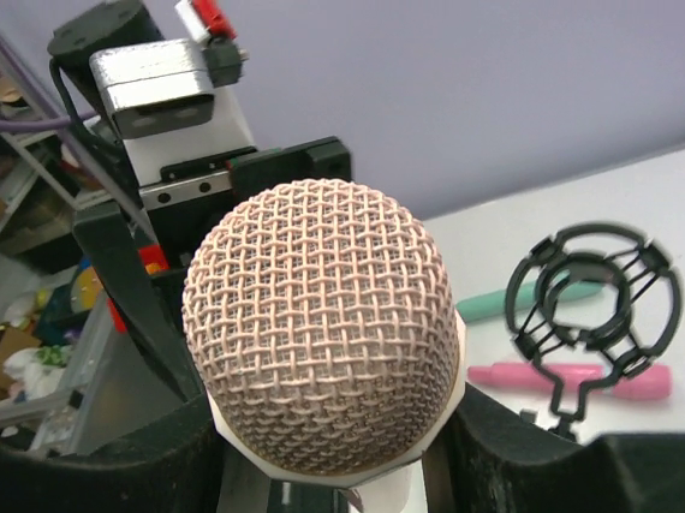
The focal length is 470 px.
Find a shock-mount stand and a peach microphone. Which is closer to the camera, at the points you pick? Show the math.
Shock-mount stand: at (594, 306), depth ≈ 65.6 cm
Peach microphone: at (323, 338), depth ≈ 7.2 cm
Depths: 7.2 < 65.6
Answer: peach microphone
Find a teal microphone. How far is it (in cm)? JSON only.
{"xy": [492, 304], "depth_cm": 68.5}
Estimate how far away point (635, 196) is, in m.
0.760
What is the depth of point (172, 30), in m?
0.629
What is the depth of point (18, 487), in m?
0.040
